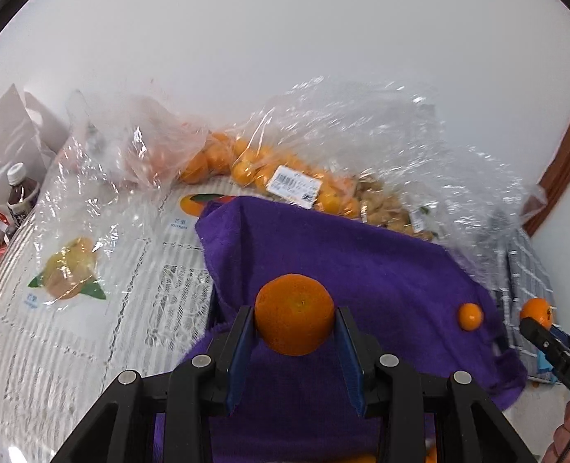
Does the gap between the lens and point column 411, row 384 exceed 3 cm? yes
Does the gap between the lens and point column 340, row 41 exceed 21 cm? yes
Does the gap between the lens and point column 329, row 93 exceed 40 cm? no
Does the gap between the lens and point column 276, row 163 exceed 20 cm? yes
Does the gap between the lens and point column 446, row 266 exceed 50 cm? no
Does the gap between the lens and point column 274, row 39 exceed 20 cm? yes
